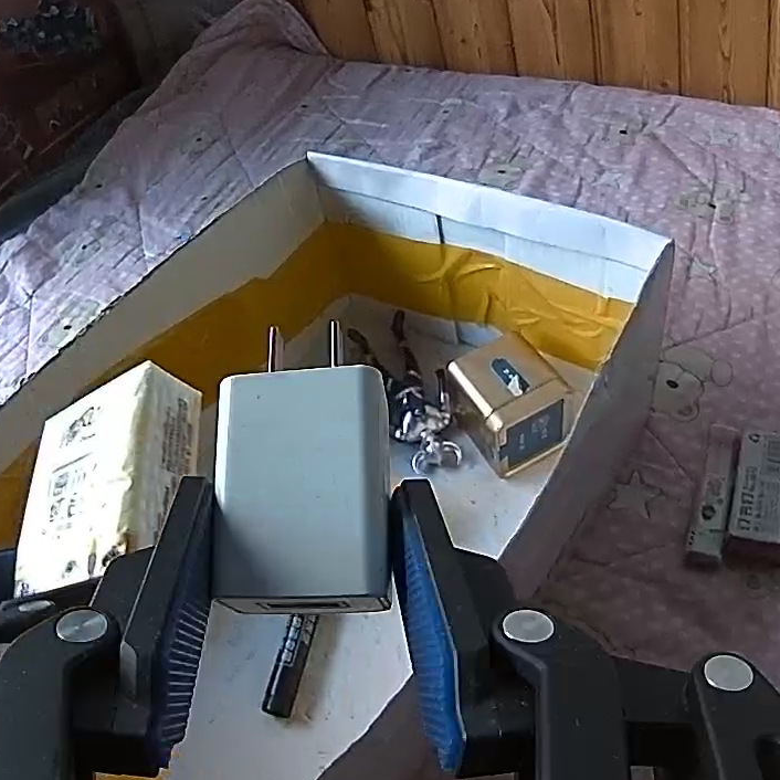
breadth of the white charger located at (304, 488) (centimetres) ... 3.0
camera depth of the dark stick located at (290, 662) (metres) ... 0.284
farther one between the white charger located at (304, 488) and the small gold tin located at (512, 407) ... small gold tin
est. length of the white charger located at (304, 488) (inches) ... 1.7
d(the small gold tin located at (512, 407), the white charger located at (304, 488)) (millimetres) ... 229
